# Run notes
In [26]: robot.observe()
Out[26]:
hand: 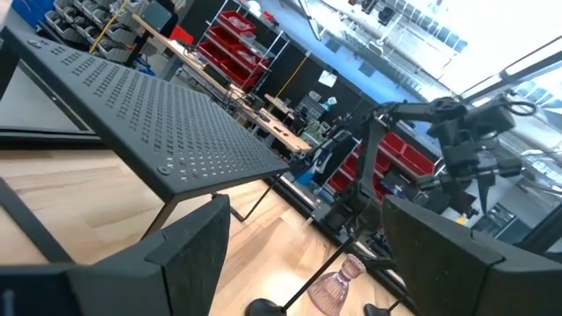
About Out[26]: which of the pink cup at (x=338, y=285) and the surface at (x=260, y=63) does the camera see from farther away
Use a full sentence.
Seen from the camera, of the pink cup at (x=338, y=285) and the surface at (x=260, y=63) the further one is the surface at (x=260, y=63).
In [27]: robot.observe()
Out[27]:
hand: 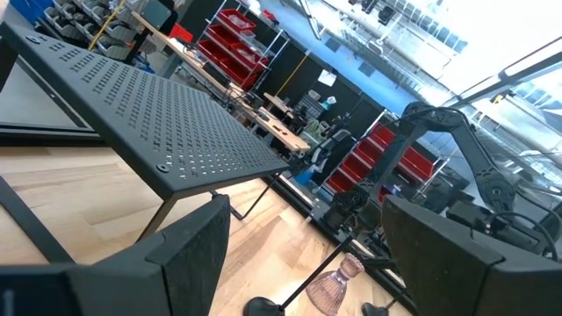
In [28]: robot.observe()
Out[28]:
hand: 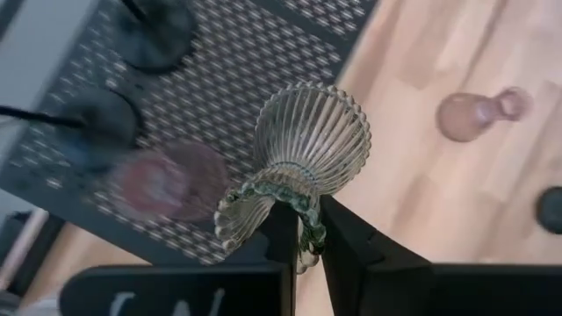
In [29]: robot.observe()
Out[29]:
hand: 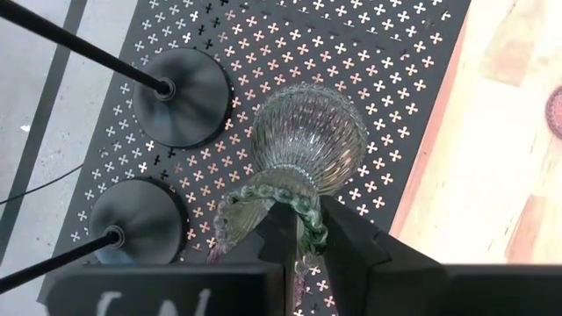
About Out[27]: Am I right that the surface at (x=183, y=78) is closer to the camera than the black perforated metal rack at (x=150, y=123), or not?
no
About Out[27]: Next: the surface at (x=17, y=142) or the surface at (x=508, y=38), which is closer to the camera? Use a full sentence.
Of the surface at (x=17, y=142) and the surface at (x=508, y=38), the lower depth value goes to the surface at (x=17, y=142).
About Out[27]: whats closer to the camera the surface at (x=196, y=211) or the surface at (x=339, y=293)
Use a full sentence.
Looking at the surface at (x=196, y=211) and the surface at (x=339, y=293), what sits nearer the lens is the surface at (x=196, y=211).
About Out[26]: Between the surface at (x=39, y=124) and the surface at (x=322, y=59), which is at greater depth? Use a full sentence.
Of the surface at (x=39, y=124) and the surface at (x=322, y=59), the more distant from the viewpoint is the surface at (x=322, y=59).
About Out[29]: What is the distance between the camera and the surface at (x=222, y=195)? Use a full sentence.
The distance between the lens and the surface at (x=222, y=195) is 0.20 meters.
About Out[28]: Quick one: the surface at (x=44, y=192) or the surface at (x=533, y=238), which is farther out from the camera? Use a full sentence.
Of the surface at (x=533, y=238) and the surface at (x=44, y=192), the camera is farther from the surface at (x=533, y=238).
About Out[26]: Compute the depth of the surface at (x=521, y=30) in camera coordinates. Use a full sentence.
The surface at (x=521, y=30) lies at roughly 2.87 meters from the camera.
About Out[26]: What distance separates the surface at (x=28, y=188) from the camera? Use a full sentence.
The estimated depth of the surface at (x=28, y=188) from the camera is 0.29 meters.
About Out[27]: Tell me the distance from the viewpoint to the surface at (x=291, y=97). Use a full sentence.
The camera sees the surface at (x=291, y=97) at a depth of 4.67 meters.
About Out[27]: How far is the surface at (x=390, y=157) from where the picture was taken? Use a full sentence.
Seen from the camera, the surface at (x=390, y=157) lies at a depth of 0.72 meters.
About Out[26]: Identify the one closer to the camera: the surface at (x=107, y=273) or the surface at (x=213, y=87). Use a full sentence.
Of the surface at (x=107, y=273) and the surface at (x=213, y=87), the camera is closer to the surface at (x=107, y=273).
